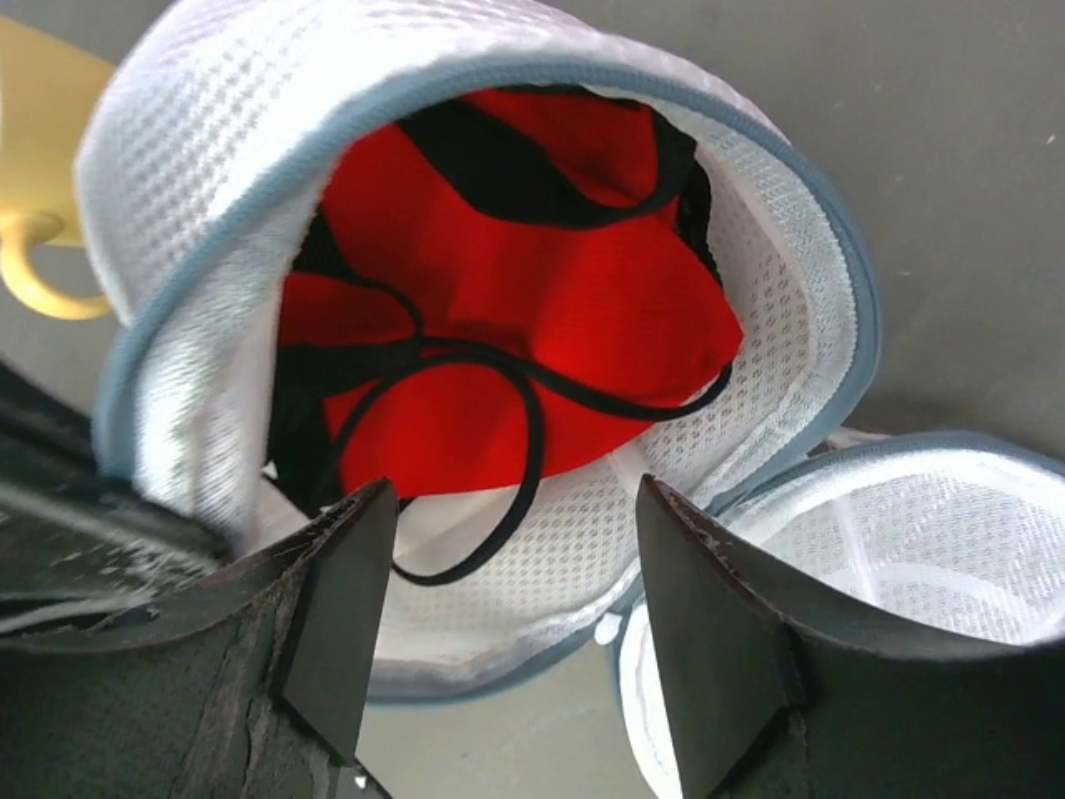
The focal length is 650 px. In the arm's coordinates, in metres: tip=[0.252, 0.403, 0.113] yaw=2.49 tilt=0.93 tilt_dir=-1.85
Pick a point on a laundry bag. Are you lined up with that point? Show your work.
Laundry bag: pixel (937, 528)
Where the gripper would land if lowered vertically: (586, 470)
Error right in the picture ≈ 0.094 m
Error up in the picture ≈ -0.016 m
Picture right, in the arm's axes = (cos(yaw), sin(yaw)) = (cos(2.49), sin(2.49)) = (-0.795, 0.606)
Picture up, in the arm's axes = (-sin(yaw), cos(yaw)) = (-0.606, -0.795)
Move = error right · picture right + error up · picture up = 0.094 · (-0.795, 0.606) + (-0.016) · (-0.606, -0.795) = (-0.065, 0.070) m
New position = tip + move = (0.252, 0.403) + (-0.065, 0.070) = (0.187, 0.473) m
Length of the move = √((-0.065)² + 0.070²) = 0.096 m
Lined up (within 0.02 m)? 0.096 ≥ 0.02, so no
